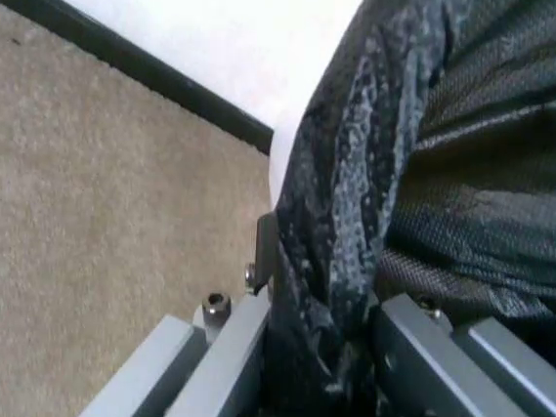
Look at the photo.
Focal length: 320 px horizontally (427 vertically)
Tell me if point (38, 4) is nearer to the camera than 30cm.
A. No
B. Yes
A
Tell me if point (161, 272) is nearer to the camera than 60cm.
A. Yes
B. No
A
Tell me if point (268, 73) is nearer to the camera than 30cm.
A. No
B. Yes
A
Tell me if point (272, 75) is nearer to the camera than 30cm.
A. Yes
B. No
B
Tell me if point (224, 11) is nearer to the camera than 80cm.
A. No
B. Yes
B
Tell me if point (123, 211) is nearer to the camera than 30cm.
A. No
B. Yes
A
